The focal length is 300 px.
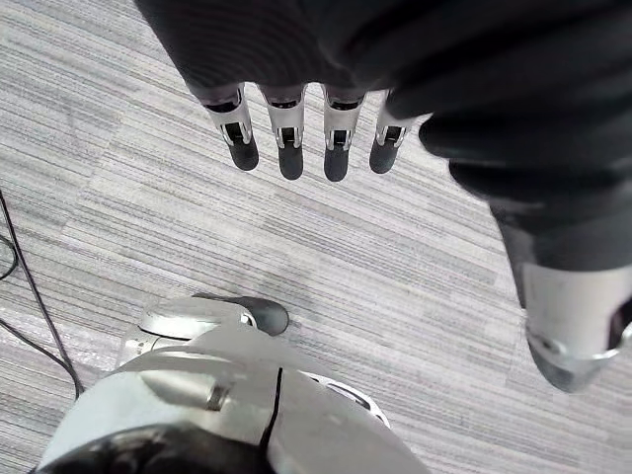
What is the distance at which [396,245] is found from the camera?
1.993 feet

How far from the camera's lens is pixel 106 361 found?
20.13 inches

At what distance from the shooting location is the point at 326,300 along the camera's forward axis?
57.7 centimetres

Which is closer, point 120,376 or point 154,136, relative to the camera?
point 120,376

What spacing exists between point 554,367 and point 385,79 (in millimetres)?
94

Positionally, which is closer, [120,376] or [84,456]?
[84,456]

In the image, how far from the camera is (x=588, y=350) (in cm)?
8.0

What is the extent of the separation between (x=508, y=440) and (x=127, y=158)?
0.905m

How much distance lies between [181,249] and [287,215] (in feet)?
0.662

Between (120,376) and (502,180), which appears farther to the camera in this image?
(120,376)

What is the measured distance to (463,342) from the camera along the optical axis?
607 millimetres

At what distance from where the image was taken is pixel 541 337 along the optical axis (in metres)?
0.086

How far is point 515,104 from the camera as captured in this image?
0.176 feet

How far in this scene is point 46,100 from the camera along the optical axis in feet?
1.735

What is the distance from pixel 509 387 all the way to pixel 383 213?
0.435 meters

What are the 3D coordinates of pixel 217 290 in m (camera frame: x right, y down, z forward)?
(-0.195, 0.082, 0.546)

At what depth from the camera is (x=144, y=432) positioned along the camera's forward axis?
0.327 feet

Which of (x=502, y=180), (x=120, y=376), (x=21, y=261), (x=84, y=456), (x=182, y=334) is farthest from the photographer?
(x=21, y=261)

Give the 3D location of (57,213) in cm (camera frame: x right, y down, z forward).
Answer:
(-45.9, -5.5, 51.5)

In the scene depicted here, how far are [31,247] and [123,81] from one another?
0.333 meters

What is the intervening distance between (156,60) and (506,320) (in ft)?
2.805

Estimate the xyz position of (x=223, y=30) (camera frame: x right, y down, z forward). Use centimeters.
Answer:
(-2.3, -4.8, 6.7)

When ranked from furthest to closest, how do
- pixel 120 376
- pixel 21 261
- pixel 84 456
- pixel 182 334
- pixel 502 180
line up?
pixel 21 261, pixel 182 334, pixel 120 376, pixel 84 456, pixel 502 180
